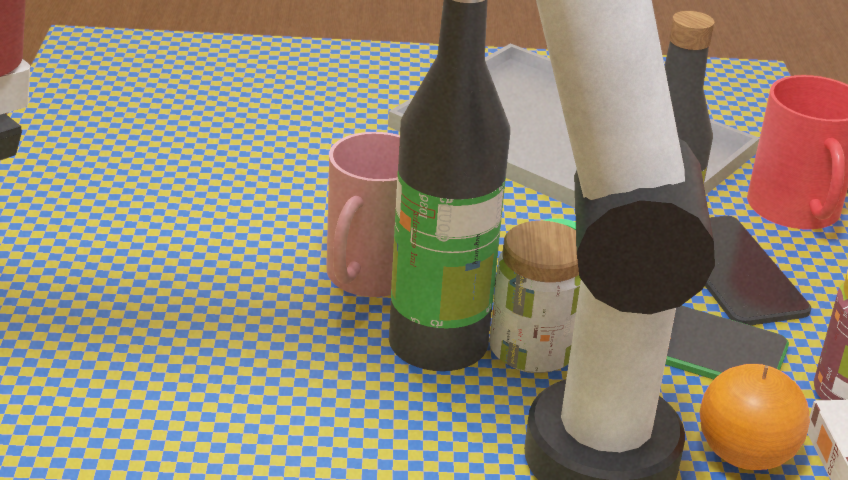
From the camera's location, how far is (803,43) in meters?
3.164

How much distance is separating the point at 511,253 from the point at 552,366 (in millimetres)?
96

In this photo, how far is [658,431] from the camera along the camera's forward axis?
3.112 feet

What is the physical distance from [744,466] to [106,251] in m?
0.531

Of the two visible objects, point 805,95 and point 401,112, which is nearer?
point 805,95

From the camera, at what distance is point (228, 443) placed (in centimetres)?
96.6

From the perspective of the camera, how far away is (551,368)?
1041mm

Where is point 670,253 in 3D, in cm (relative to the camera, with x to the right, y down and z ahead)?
(14.4, 0.8, 82.5)

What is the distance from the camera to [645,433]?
93.3cm

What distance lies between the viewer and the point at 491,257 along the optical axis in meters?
1.008

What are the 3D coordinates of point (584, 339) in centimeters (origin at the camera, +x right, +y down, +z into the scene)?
(10.2, 6.3, 89.7)

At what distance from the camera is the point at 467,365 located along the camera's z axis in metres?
1.049

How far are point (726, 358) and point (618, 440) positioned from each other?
0.177 metres

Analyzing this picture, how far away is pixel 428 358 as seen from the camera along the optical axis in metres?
1.038

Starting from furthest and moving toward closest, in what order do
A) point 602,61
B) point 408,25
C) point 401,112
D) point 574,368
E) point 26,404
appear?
point 408,25 → point 401,112 → point 26,404 → point 574,368 → point 602,61

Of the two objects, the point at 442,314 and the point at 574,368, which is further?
the point at 442,314

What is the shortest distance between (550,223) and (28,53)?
2112mm
